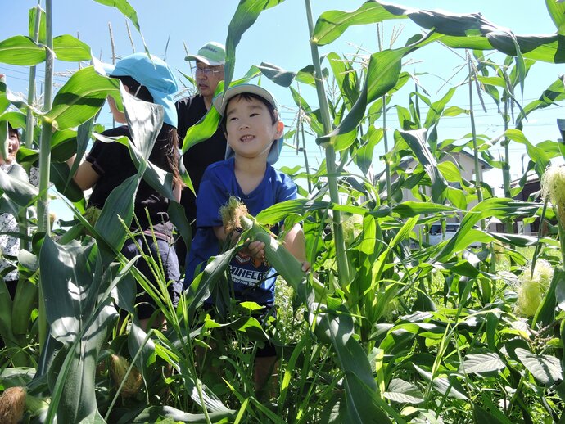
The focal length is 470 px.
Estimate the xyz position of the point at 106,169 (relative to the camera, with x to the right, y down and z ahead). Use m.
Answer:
(-0.58, -0.14, 1.55)

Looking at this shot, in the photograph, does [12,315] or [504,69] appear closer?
[12,315]

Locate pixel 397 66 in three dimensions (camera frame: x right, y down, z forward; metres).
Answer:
(0.21, -0.27, 0.86)

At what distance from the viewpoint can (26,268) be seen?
974mm

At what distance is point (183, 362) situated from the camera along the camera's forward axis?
2.59 ft

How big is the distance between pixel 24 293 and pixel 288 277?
0.62 meters

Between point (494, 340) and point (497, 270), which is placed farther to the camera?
point (497, 270)

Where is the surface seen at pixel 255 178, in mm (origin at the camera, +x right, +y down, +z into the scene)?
(-85, -109, 1499)

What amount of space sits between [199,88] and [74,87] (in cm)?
123

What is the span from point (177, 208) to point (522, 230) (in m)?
1.35

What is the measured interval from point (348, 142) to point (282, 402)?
0.52m

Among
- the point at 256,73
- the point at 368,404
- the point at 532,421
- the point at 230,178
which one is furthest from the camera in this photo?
the point at 230,178

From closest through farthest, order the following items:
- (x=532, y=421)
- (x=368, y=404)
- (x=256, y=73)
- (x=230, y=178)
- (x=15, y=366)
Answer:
(x=368, y=404), (x=532, y=421), (x=15, y=366), (x=256, y=73), (x=230, y=178)

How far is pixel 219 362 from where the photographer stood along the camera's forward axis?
41.1 inches

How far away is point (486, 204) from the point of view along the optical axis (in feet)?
3.14

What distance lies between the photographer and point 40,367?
778mm

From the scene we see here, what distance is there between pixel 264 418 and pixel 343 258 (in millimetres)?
345

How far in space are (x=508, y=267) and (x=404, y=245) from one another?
0.69 m

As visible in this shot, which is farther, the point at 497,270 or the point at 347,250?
the point at 497,270

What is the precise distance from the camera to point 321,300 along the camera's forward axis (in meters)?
0.83

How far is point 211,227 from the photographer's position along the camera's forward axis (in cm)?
140

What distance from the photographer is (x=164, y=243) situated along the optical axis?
160cm

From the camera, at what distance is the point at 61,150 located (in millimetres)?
1115
